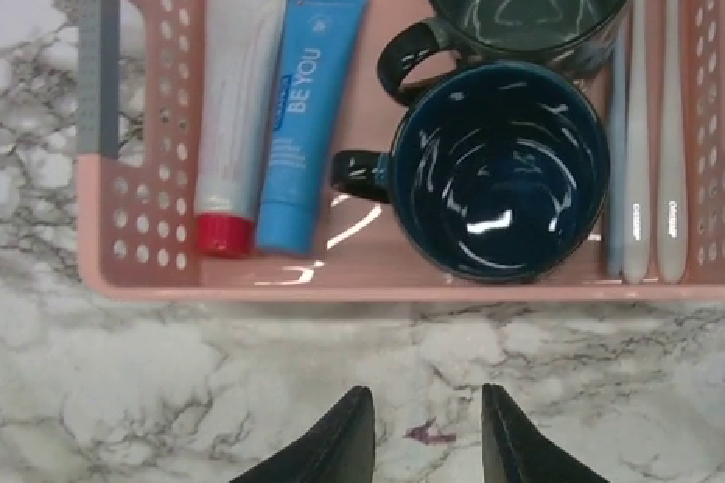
fingertips → the basket seen at (137, 215)	216 millimetres.
the red cap seen at (223, 234) lateral offset from jaws	Left: 111 millimetres.
the blue tube seen at (324, 19) camera depth	328 millimetres.
the red cap seen at (223, 234) observed depth	314 millimetres.
the blue tube seen at (324, 19) side-to-side offset	Left: 62 millimetres.
